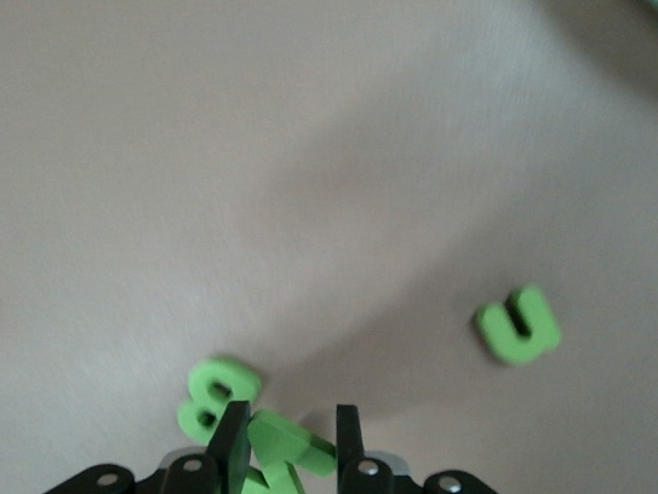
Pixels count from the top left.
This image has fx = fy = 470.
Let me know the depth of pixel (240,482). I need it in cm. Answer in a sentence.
In camera coordinates, pixel (240,482) has a depth of 14.1 cm.

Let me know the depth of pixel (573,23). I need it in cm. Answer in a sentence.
In camera coordinates, pixel (573,23) has a depth of 17.5 cm.

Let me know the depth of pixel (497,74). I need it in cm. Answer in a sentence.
In camera coordinates, pixel (497,74) has a depth of 17.6 cm.

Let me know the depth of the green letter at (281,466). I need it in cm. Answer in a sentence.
In camera coordinates, the green letter at (281,466) has a depth of 15.5 cm.

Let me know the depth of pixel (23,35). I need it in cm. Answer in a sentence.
In camera coordinates, pixel (23,35) has a depth of 17.7 cm.

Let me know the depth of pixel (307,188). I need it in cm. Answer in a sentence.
In camera coordinates, pixel (307,188) has a depth of 17.7 cm.

